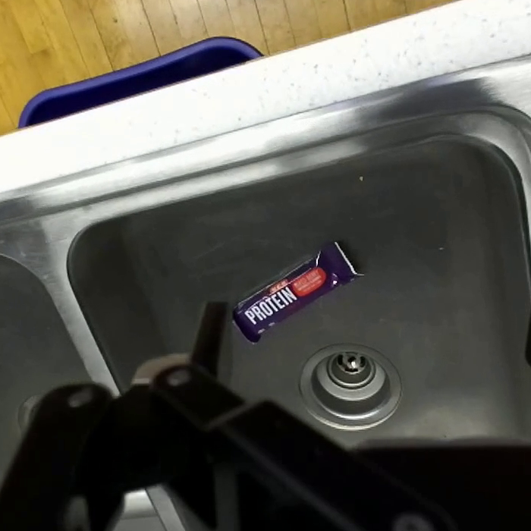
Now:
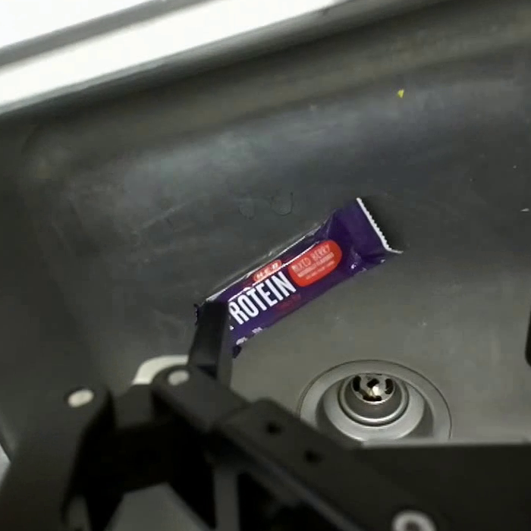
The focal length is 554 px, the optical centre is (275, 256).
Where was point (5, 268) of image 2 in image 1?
[117, 288]
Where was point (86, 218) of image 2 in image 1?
[160, 252]
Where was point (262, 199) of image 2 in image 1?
[274, 240]
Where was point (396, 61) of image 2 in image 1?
[357, 161]
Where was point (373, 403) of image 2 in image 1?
[352, 373]
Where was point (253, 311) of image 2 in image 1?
[269, 312]
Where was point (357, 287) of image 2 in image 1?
[337, 296]
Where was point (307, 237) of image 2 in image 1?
[304, 265]
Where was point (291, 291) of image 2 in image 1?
[294, 299]
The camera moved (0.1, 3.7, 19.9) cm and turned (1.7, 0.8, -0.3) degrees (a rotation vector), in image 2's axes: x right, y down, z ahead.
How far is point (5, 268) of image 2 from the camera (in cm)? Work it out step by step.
In image 1: (117, 288)
Lens distortion: small
Without the rotation = (117, 288) rotated by (-1.7, -0.8, 0.3) degrees = (108, 304)
Disparity in x = 108 - 5 = 103 px
Pixels from centre = 108 - 275 = -167 px
Depth = (focal length * move right - pixels from centre * move ahead) / disparity = (554 * 0.1 - (-167) * 19.9) / 103 = (55.4 - (-3323.3)) / 103 = 3378.7 / 103 = 32.8 cm
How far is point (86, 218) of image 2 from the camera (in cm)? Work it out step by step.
In image 1: (160, 252)
Lens distortion: small
Without the rotation = (160, 252) rotated by (-1.7, -0.8, 0.3) degrees = (152, 268)
Disparity in x = 152 - 86 = 66 px
Pixels from centre = 152 - 275 = -123 px
Depth = (focal length * move right - pixels from centre * move ahead) / disparity = (554 * 0.1 - (-123) * 19.9) / 66 = (55.4 - (-2447.7)) / 66 = 2503.1 / 66 = 37.9 cm
